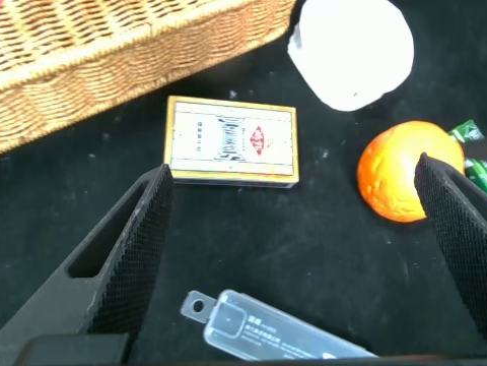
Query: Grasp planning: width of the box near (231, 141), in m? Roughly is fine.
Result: 0.06 m.
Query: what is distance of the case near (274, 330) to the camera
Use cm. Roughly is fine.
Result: 21 cm.
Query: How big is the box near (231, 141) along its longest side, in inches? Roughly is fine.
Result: 4 in.
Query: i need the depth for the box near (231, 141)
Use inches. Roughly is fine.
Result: 9 in.
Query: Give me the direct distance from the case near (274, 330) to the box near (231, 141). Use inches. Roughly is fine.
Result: 5 in.
